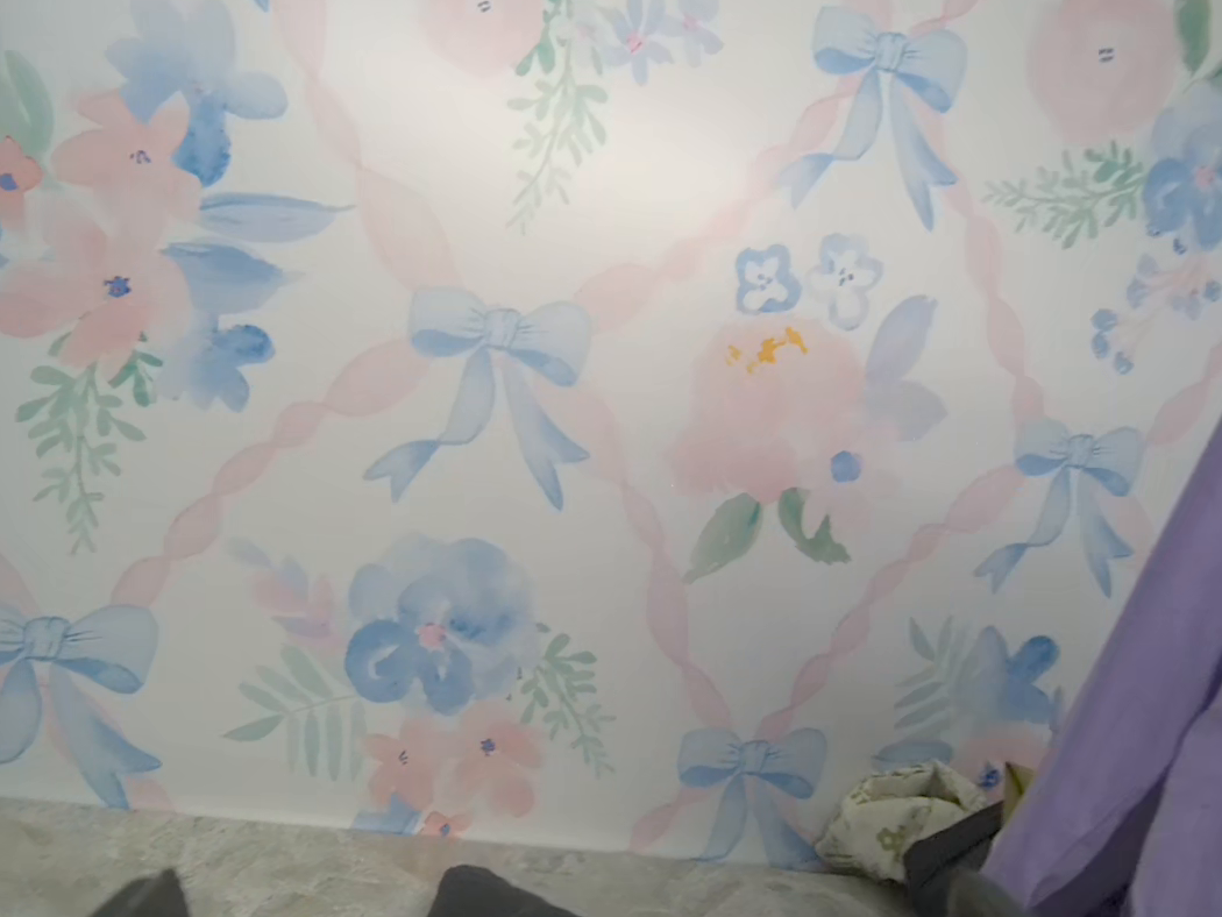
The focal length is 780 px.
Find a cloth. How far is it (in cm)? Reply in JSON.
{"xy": [899, 807], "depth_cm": 68.2}
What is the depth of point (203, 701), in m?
0.579
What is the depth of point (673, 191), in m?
0.626
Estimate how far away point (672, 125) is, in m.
0.619
